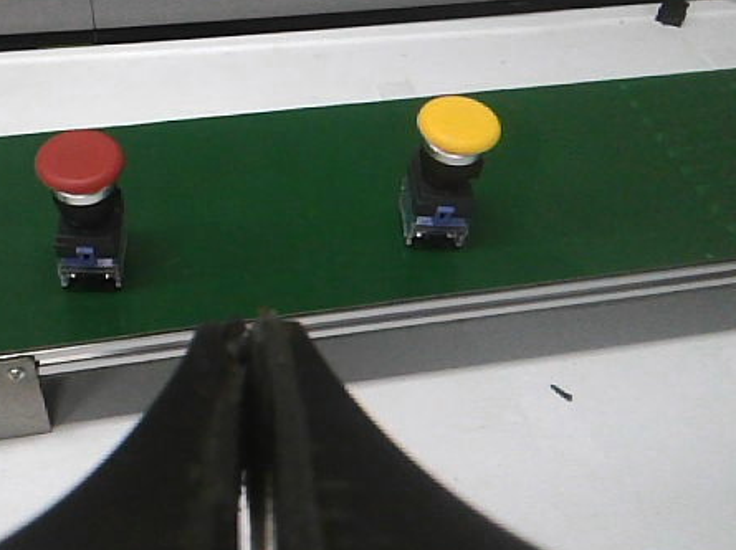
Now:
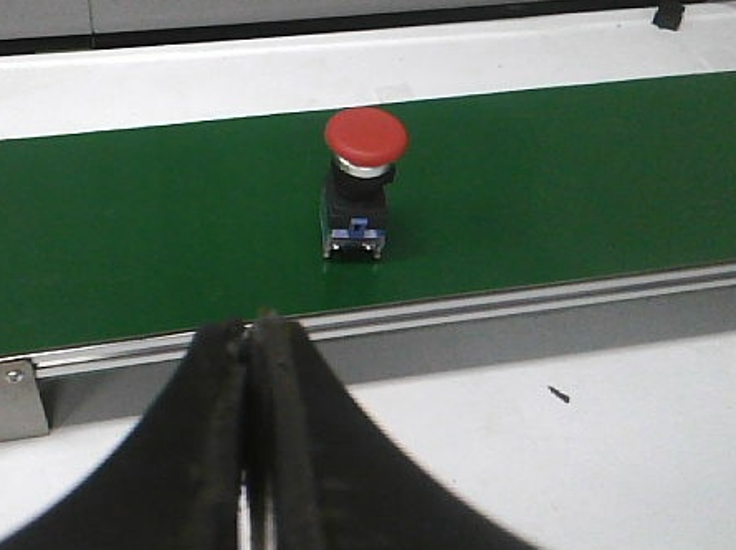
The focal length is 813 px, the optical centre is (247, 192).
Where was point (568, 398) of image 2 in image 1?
[570, 397]
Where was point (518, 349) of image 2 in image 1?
[520, 347]
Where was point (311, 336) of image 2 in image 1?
[315, 334]
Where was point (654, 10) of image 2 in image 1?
[657, 7]
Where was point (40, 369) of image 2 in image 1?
[42, 366]
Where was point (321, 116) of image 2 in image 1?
[324, 113]
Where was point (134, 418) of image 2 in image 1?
[135, 417]
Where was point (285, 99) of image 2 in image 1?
[287, 96]
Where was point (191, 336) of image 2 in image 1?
[192, 335]
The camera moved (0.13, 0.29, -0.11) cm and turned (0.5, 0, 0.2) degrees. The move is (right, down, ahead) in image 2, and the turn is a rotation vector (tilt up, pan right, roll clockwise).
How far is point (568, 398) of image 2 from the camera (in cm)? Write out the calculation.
Same point in image 1: (570, 397)
Lens distortion: small
Without the rotation = (570, 397) rotated by (-0.5, 0, -0.2) degrees = (571, 403)
Parallax in y = 403 - 398 = 5 px, too small to triangulate
Estimated depth: about 45.2 cm
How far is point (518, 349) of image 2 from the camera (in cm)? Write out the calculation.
Same point in image 1: (520, 347)
Lens distortion: small
Without the rotation = (520, 347) rotated by (-0.5, 0, -0.2) degrees = (521, 353)
Parallax in y = 353 - 349 = 4 px, too small to triangulate
Estimated depth: about 47.3 cm
